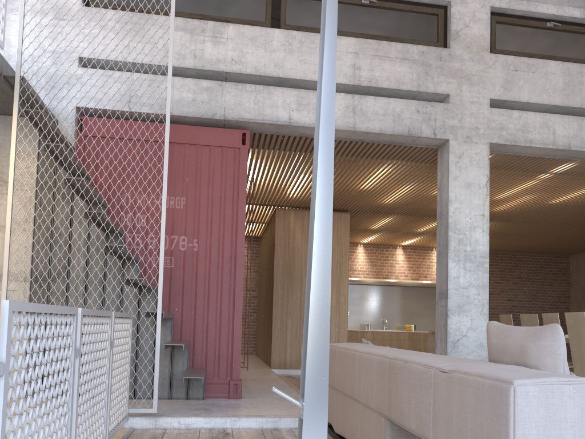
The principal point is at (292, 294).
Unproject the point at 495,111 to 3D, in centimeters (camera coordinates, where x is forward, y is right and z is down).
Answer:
(620, 250, -227)

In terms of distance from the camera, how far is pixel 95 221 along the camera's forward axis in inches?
192

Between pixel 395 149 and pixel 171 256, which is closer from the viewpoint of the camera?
pixel 171 256

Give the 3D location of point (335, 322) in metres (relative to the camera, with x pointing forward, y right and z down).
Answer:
(9.75, 0.84, 0.53)

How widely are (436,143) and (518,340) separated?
457cm

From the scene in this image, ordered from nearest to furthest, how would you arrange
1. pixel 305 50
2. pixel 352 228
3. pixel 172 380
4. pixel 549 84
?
1. pixel 172 380
2. pixel 305 50
3. pixel 549 84
4. pixel 352 228

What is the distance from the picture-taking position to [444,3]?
6.25 m

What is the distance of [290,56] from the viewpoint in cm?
585

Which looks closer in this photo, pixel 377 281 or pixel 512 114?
pixel 512 114

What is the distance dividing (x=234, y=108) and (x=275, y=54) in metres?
0.83

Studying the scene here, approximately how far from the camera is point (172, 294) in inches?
221

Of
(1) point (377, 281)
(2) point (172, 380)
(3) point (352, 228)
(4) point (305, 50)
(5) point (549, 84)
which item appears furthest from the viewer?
(1) point (377, 281)

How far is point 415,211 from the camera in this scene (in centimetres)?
995

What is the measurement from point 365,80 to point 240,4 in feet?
5.65

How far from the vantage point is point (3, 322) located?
178 cm

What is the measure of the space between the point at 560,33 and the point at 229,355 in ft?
19.4

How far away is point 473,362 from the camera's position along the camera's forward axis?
2426 millimetres

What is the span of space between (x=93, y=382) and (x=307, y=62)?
14.7 ft

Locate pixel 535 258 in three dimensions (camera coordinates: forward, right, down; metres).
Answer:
(14.83, 7.18, -1.09)

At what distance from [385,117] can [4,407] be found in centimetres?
534

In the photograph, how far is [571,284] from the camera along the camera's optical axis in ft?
49.0

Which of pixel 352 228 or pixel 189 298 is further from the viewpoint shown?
pixel 352 228

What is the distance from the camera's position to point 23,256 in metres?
5.30
